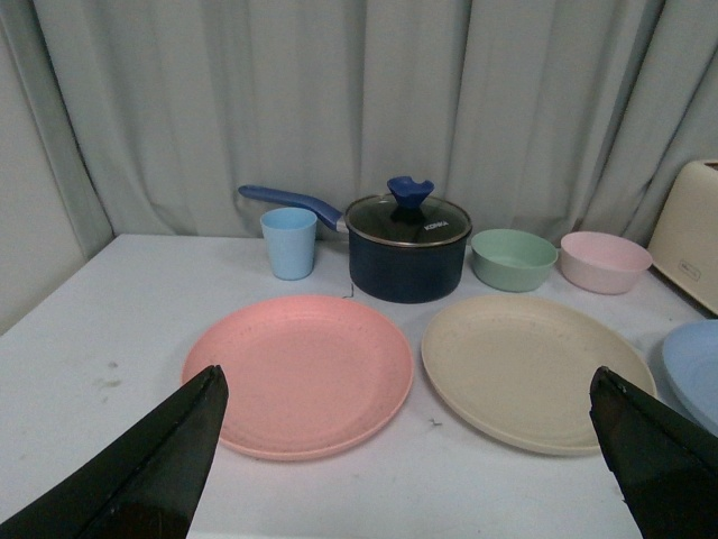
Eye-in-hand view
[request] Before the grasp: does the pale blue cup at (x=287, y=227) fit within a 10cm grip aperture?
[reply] Yes.
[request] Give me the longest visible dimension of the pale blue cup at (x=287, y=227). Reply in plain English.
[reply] About 10.2cm.
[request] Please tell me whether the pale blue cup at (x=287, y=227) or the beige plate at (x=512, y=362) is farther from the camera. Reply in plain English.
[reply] That would be the pale blue cup.
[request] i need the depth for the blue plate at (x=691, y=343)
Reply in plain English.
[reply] It's roughly 49.9cm from the lens.
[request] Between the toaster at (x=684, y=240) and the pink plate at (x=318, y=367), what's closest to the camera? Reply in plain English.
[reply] Going with the pink plate.
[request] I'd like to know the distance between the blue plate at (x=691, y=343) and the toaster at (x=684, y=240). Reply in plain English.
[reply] That's roughly 17.7cm.
